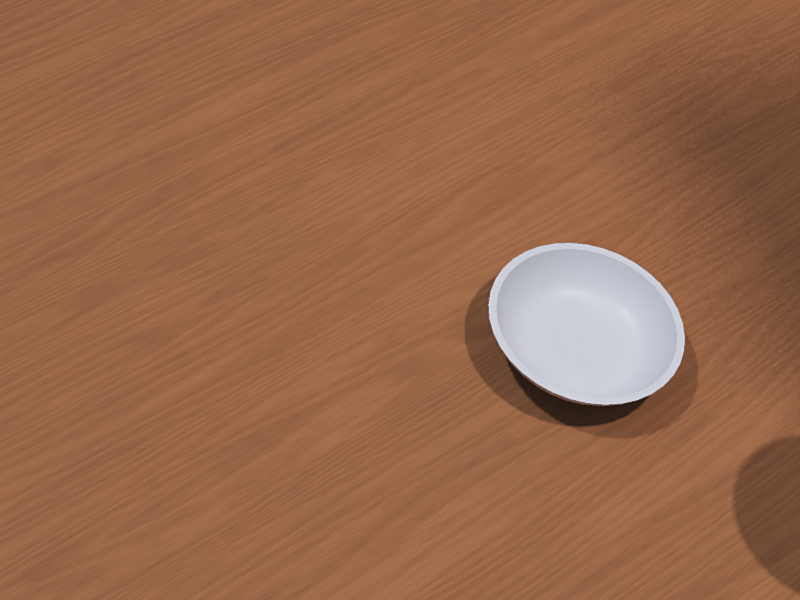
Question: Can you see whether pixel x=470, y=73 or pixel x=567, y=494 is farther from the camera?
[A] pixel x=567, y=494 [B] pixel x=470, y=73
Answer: [B] pixel x=470, y=73

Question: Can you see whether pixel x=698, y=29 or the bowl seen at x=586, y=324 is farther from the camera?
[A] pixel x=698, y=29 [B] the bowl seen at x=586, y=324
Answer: [A] pixel x=698, y=29

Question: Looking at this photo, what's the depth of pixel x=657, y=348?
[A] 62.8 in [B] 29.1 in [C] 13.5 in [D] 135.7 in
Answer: [B] 29.1 in

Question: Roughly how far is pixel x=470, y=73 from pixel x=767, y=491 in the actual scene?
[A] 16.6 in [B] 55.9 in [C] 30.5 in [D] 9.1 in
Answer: [D] 9.1 in

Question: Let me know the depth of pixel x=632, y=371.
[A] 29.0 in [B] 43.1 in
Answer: [A] 29.0 in

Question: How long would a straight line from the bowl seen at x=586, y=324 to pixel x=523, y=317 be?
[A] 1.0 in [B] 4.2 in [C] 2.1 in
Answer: [A] 1.0 in

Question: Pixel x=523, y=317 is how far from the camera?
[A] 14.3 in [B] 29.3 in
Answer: [B] 29.3 in

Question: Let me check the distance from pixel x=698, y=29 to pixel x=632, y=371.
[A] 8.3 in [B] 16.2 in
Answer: [A] 8.3 in

